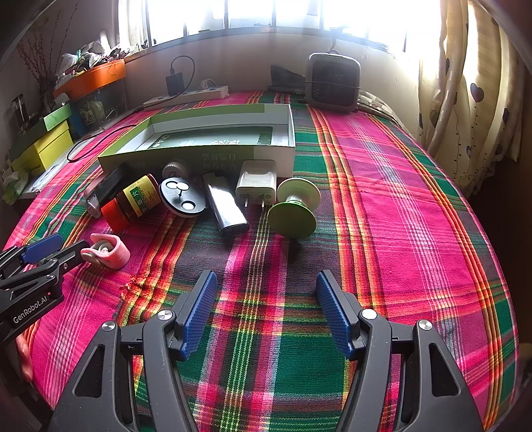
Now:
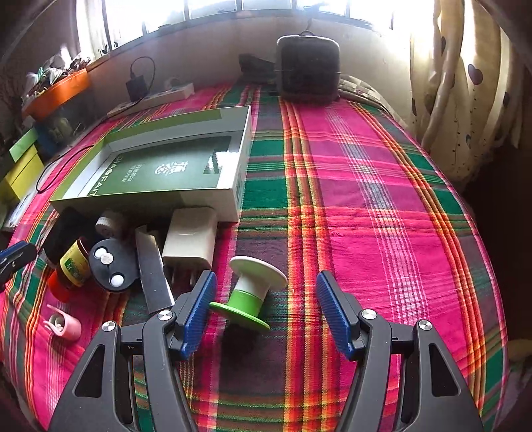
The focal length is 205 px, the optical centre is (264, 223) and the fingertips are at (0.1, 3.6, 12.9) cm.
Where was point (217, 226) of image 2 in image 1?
[276, 178]
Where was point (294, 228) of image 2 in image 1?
[334, 184]
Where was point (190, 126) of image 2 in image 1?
[235, 115]
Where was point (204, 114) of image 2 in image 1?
[249, 107]
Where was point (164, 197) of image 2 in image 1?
[234, 152]
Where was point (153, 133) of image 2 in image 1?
[198, 119]
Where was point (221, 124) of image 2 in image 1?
[264, 116]
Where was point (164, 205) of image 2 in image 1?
[231, 159]
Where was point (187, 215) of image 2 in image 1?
[255, 164]
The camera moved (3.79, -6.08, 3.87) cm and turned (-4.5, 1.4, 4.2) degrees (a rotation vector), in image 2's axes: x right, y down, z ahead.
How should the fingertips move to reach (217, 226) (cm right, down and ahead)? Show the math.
Same point in image 1: (276, 178)
Lens distortion: small
With the camera's turn undone = (276, 178) rotated by (4.5, -1.4, -4.2) degrees = (267, 160)
Shift in y = 160 - 226 = -66 px
Pixels from centre = 160 - 223 = -63 px
Depth = (focal length * move down - pixels from centre * move ahead) / shift = (205 * (-6.08) - (-63) * 3.87) / (-66) = (-1246.4 - (-243.81)) / (-66) = -1002.59 / (-66) = 15.2 cm
Right of the camera = (x - centre x) * depth / focal length = (217 - 264) * 15.2 / 205 = -3.5 cm
Down from the camera = (y - centre y) * depth / focal length = (226 - 223) * 15.2 / 205 = 0.2 cm
Offset = (right, down, depth) - fingertips = (-3.5, 0.2, 15.2) - (0.1, 3.6, 12.9) = (-3.6, -3.4, 2.3) cm
Would closing now pinch that exact spot? no
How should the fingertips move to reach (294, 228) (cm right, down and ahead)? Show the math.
Same point in image 1: (334, 184)
Lens distortion: small
With the camera's turn undone = (334, 184) rotated by (4.5, -1.4, -4.2) degrees = (326, 162)
Shift in y = 162 - 228 = -66 px
Pixels from centre = 162 - 223 = -61 px
Depth = (focal length * move down - pixels from centre * move ahead) / shift = (205 * (-6.08) - (-61) * 3.87) / (-66) = (-1246.4 - (-236.07)) / (-66) = -1010.33 / (-66) = 15.3 cm
Right of the camera = (x - centre x) * depth / focal length = (294 - 264) * 15.3 / 205 = 2.2 cm
Down from the camera = (y - centre y) * depth / focal length = (228 - 223) * 15.3 / 205 = 0.4 cm
Offset = (right, down, depth) - fingertips = (2.2, 0.4, 15.3) - (0.1, 3.6, 12.9) = (2.1, -3.2, 2.4) cm
Would closing now pinch that exact spot? no
